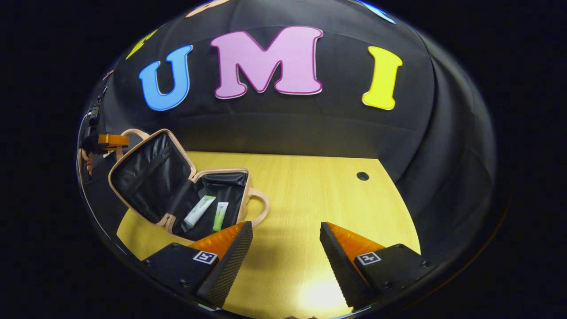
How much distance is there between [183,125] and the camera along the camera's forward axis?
506mm

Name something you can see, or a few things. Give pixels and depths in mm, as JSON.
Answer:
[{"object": "green tube", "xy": [220, 216], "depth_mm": 373}, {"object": "wooden tabletop", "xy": [319, 195], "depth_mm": 464}, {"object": "looped handle", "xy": [260, 206], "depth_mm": 426}, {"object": "suitcase", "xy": [177, 190], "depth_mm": 371}, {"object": "white tube", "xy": [199, 210], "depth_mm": 372}]

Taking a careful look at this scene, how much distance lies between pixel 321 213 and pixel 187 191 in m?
0.45

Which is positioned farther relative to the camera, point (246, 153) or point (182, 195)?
point (246, 153)

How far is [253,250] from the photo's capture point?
29.6cm

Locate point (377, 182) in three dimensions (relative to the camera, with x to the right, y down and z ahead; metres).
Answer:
(0.381, 0.087, 0.486)

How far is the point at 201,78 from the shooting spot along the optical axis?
35.1cm

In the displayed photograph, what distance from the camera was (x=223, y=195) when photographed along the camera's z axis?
45.2 centimetres

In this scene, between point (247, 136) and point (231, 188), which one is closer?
point (231, 188)

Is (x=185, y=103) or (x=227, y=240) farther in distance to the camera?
(x=185, y=103)

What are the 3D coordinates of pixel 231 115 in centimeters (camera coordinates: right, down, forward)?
(-19.5, -20.5, 48.2)

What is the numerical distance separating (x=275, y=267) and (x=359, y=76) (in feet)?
2.23

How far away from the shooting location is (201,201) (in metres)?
0.41

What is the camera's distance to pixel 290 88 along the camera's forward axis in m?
0.40

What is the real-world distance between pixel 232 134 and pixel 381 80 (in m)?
0.64

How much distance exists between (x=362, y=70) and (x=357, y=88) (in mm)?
81

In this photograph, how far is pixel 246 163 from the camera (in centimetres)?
62.2

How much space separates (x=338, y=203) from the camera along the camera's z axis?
0.43 metres
